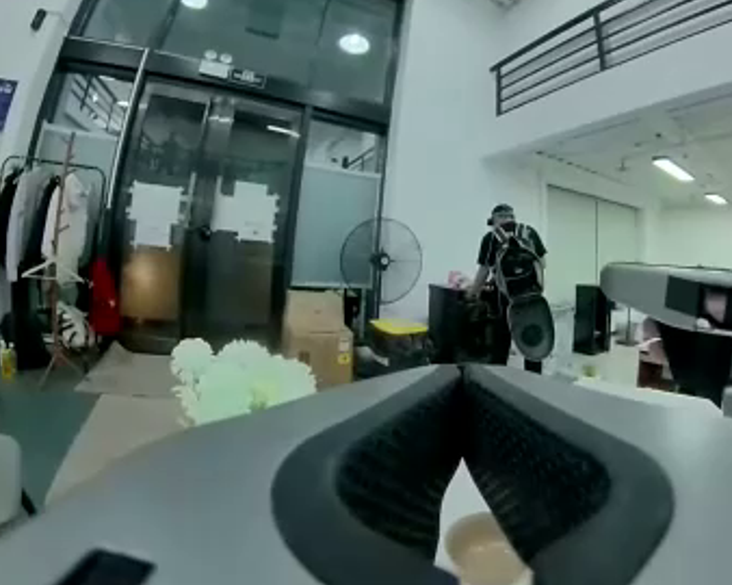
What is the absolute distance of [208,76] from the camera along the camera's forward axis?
2.95 metres

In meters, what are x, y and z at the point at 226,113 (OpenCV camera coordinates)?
(-1.559, -1.760, 3.154)

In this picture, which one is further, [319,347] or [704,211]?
[704,211]

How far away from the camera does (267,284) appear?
3.61m

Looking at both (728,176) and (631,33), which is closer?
(631,33)

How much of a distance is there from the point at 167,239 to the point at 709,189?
334.42 inches

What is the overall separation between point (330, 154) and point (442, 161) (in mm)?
1391

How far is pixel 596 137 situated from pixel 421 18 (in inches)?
113.70

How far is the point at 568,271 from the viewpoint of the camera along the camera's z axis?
198.20 inches

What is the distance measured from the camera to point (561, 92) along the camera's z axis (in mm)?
2632

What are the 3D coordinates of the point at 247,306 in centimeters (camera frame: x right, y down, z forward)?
(-123.1, 16.9, 359.0)

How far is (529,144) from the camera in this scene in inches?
126.72

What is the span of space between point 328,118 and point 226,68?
4.087 ft

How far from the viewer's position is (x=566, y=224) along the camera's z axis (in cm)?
488.7

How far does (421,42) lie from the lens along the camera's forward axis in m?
3.42

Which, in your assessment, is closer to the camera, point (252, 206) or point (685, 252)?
point (252, 206)

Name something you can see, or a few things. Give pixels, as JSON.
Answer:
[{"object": "bowl", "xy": [488, 549]}]

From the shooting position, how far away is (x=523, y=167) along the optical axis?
423.3 centimetres
